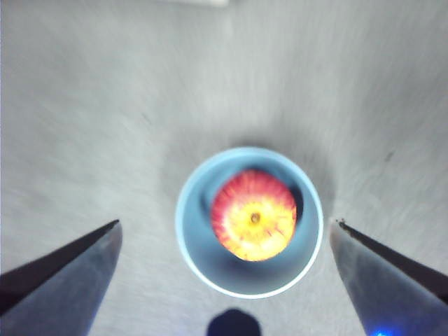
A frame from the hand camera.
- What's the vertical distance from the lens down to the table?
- 33.8 cm
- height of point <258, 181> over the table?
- 5.7 cm
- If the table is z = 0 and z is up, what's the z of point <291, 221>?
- 5.9 cm
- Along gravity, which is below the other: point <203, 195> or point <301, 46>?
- Point <301, 46>
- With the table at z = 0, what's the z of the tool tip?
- 20.3 cm
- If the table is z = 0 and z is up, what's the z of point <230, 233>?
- 5.9 cm
